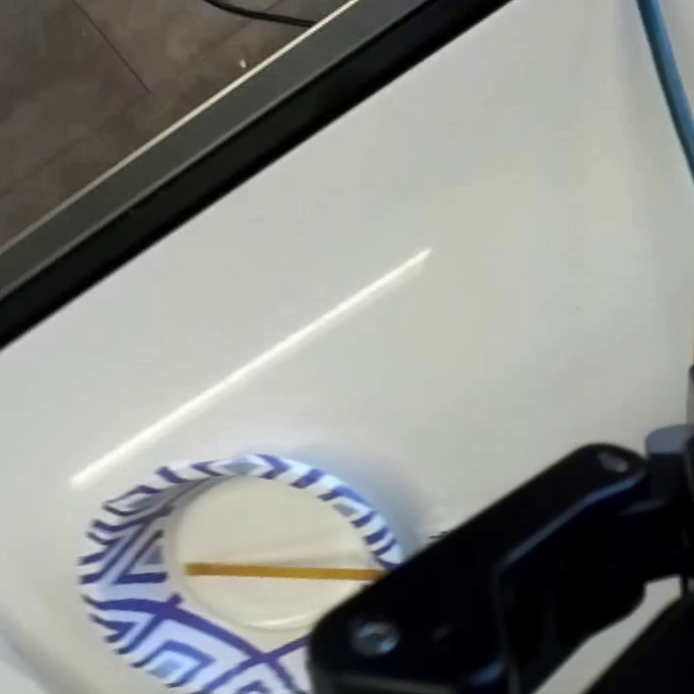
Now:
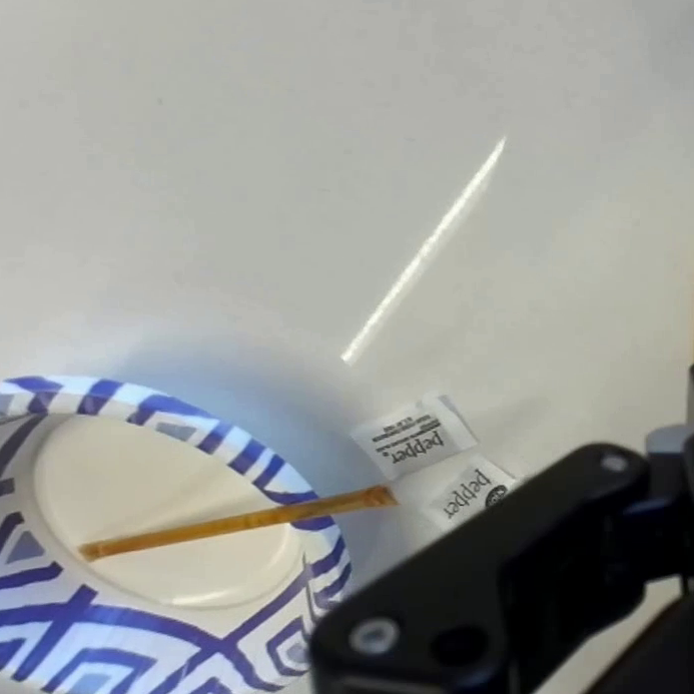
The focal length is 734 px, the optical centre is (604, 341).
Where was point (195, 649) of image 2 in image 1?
[245, 657]
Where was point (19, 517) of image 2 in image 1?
[164, 534]
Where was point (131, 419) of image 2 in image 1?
[325, 496]
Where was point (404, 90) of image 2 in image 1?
[544, 353]
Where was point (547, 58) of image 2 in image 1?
[624, 359]
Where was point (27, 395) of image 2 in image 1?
[271, 467]
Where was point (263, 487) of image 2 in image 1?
[381, 555]
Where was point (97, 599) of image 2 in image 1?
[184, 605]
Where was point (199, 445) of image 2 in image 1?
[356, 521]
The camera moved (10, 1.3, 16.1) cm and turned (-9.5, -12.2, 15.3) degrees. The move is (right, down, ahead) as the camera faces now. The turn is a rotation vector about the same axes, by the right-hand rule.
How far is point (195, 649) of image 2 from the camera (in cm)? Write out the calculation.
Match in image 1: (245, 657)
Lens distortion: small
Corrected for the turn = (245, 657) rotated by (9.5, 12.2, -15.3) degrees = (504, 560)
Shift in x = 504 - 195 = 309 px
Pixels from centre = 504 - 604 = -100 px
Depth = (focal length · move right - pixels from centre · move ahead) / shift = (734 · 10 - (-100) · 16.1) / 309 = (7340 - (-1610)) / 309 = 8950 / 309 = 29.0 cm
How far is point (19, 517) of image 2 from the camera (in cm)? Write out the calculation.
Match in image 1: (164, 534)
Lens distortion: small
Corrected for the turn = (164, 534) rotated by (9.5, 12.2, -15.3) degrees = (407, 474)
Shift in x = 407 - 19 = 388 px
Pixels from centre = 407 - 604 = -197 px
Depth = (focal length · move right - pixels from centre · move ahead) / shift = (734 · 10 - (-197) · 16.1) / 388 = (7340 - (-3171.7)) / 388 = 10511.7 / 388 = 27.1 cm
